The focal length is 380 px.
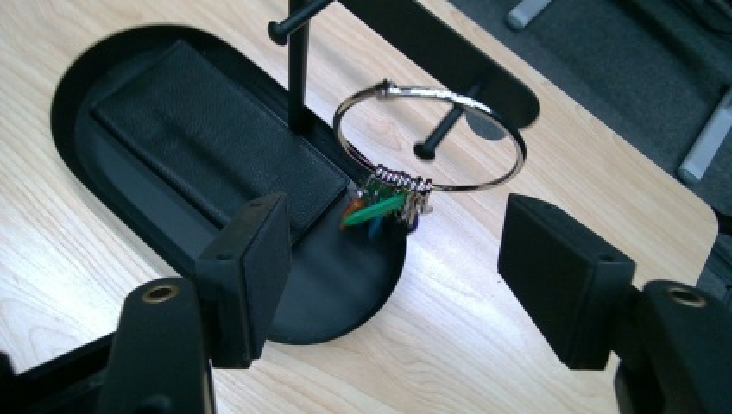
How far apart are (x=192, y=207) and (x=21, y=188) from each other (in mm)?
122

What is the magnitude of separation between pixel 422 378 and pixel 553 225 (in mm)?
243

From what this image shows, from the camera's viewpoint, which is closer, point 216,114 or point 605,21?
point 216,114

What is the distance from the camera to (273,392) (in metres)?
0.268

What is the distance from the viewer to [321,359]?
0.280 meters

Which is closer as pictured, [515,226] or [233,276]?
[233,276]

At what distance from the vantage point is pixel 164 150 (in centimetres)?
30.3

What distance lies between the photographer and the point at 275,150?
31.7 cm

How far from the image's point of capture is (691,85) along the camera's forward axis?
138.5 cm

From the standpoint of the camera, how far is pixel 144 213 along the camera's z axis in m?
0.286

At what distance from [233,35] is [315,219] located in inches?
7.55

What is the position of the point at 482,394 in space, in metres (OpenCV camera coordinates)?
(0.092, 0.147, 0.293)

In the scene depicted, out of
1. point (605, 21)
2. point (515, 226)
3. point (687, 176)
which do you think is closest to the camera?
point (515, 226)

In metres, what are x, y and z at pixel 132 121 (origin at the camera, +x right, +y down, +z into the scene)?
(-0.191, -0.070, 0.306)

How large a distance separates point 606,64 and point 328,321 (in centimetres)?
151.2

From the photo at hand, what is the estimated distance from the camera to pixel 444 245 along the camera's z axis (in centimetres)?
32.2

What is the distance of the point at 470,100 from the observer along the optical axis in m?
0.149
